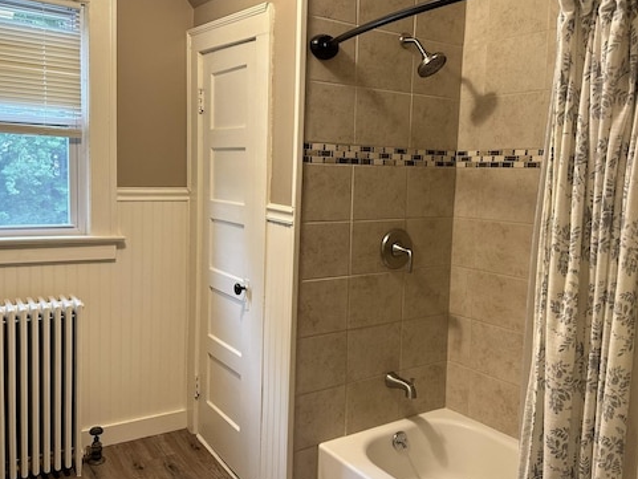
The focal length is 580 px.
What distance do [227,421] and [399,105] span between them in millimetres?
1662

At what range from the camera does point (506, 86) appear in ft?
8.00

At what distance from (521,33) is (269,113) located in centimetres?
108

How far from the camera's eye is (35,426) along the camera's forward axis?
2.60 metres

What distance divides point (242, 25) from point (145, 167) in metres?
0.89

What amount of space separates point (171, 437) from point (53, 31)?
6.79 feet

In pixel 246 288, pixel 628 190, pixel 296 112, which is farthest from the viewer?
pixel 246 288

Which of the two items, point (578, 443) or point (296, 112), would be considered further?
point (296, 112)

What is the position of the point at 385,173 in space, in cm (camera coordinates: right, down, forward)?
(28, -28, 241)

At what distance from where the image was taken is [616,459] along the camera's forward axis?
1.38m

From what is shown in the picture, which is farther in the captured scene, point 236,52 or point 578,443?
point 236,52

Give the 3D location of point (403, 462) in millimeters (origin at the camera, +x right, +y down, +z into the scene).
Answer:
(370, 968, 2539)

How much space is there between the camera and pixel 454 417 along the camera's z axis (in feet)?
8.81

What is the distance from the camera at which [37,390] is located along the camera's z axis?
2593mm

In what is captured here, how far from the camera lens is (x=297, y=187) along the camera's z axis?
2.19m

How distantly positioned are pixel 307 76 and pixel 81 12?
1247mm

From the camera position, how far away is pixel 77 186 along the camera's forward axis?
283cm

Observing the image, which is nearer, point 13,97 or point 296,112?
point 296,112

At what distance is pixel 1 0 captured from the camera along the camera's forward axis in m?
2.54

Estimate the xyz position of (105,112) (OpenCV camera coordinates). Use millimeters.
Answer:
(-1004, -600, 2768)

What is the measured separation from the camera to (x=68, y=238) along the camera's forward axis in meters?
2.75

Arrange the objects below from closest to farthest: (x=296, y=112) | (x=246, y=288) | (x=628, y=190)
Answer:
(x=628, y=190) < (x=296, y=112) < (x=246, y=288)

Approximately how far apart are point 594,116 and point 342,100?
1043mm
